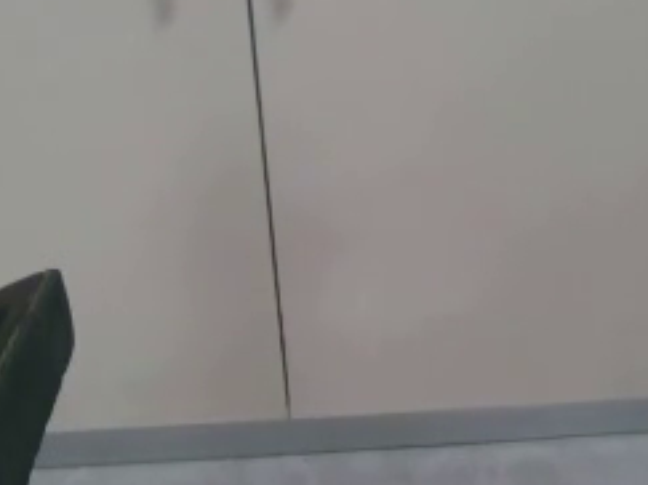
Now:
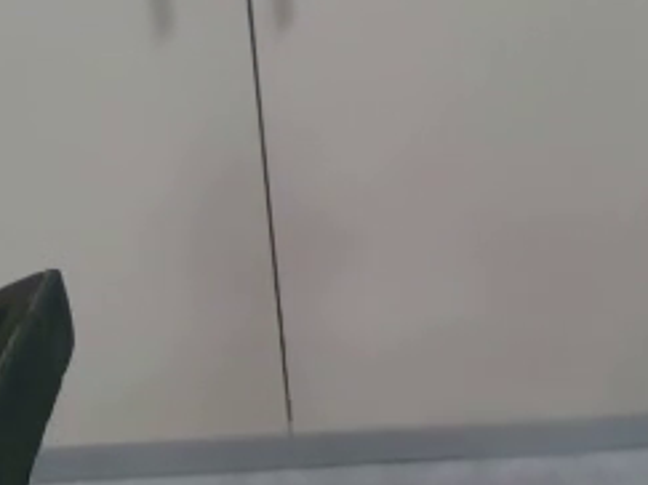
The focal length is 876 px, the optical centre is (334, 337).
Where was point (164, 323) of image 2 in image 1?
[164, 310]
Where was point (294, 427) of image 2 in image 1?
[293, 413]
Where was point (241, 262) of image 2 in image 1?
[240, 249]
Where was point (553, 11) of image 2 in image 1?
[545, 1]
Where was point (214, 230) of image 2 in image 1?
[214, 218]
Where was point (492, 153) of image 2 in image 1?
[485, 141]
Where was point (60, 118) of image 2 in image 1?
[62, 107]
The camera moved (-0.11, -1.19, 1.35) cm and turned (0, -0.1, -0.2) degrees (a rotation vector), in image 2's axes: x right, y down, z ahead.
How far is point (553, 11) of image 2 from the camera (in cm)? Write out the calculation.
Same point in image 1: (545, 1)
Lens distortion: small
Without the rotation = (545, 1) rotated by (0, 0.1, 0.2) degrees = (548, 2)
Shift in y = 2 - 11 = -9 px, too small to triangulate
Depth by eye ≈ 62.0 cm
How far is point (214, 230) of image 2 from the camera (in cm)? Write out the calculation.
Same point in image 1: (214, 218)
Lens distortion: small
Without the rotation = (214, 218) rotated by (0, 0.1, 0.2) degrees = (216, 218)
Shift in y = 218 - 230 = -12 px
Pixels from centre = 218 - 337 = -119 px
Depth = (focal length * move down - pixels from centre * move ahead) / shift = (876 * (-1.19) - (-119) * 1.35) / (-12) = (-1042.44 - (-160.65)) / (-12) = -881.79 / (-12) = 73.5 cm
